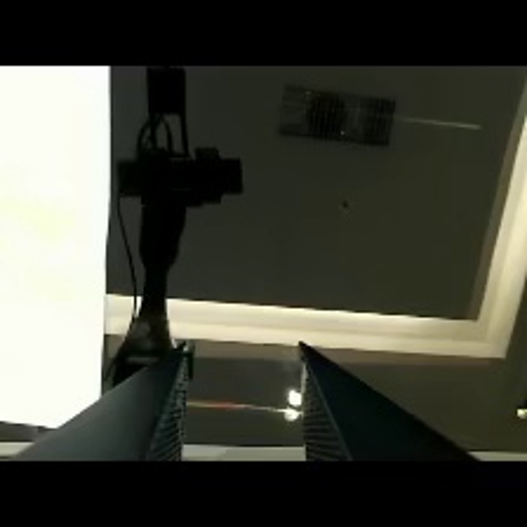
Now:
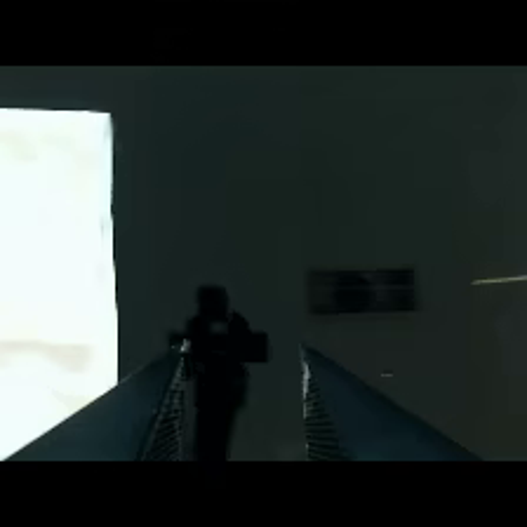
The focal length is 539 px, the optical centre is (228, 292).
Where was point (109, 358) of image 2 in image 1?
[98, 235]
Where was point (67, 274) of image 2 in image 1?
[46, 117]
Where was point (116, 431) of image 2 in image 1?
on the gripper
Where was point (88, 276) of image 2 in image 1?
[75, 125]
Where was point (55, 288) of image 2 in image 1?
[30, 135]
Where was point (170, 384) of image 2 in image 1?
on the gripper
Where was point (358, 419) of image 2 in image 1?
on the gripper
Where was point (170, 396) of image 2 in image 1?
on the gripper
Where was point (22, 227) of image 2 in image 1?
out of view
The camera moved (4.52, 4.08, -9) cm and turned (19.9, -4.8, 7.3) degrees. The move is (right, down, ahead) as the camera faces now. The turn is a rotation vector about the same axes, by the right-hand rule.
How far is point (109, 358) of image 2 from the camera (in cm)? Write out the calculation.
Match in image 1: (98, 235)
Lens distortion: small
Without the rotation = (98, 235) rotated by (-19.9, 4.8, -7.3) degrees = (148, 439)
Disparity in y = 439 - 358 = 81 px
Pixels from centre = 439 - 292 = 147 px
Depth = (focal length × move down - pixels from centre × move ahead) / disparity = (539 × 4.08 - 147 × (-9)) / 81 = (2199.12 - (-1323)) / 81 = 3522.12 / 81 = 43.5 cm
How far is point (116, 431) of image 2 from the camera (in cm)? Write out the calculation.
Match in image 1: it moves with the camera, so can't triangulate
Estimated depth ≈ 10.9 cm
